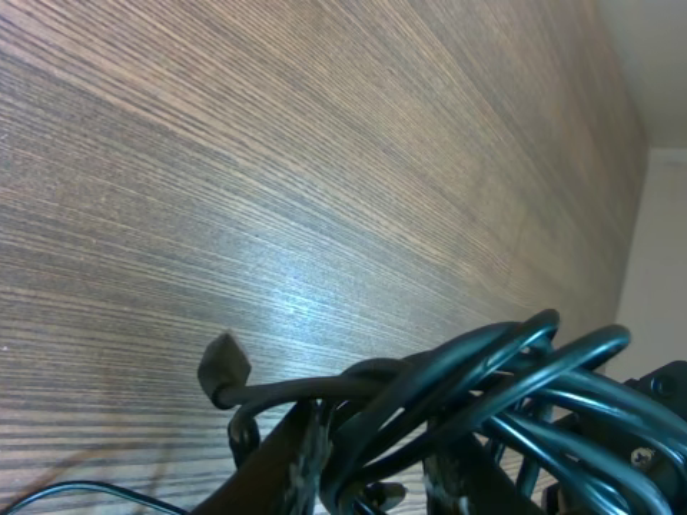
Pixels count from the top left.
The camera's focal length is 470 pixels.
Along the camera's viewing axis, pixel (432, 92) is 33.9 centimetres out.
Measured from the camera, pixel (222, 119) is 22.7 centimetres away.
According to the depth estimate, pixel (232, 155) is 23.3 centimetres from the camera.
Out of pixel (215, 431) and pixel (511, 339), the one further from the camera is pixel (215, 431).
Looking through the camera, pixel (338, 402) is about 9.2 centimetres away.
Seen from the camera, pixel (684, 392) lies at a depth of 14.4 centimetres.
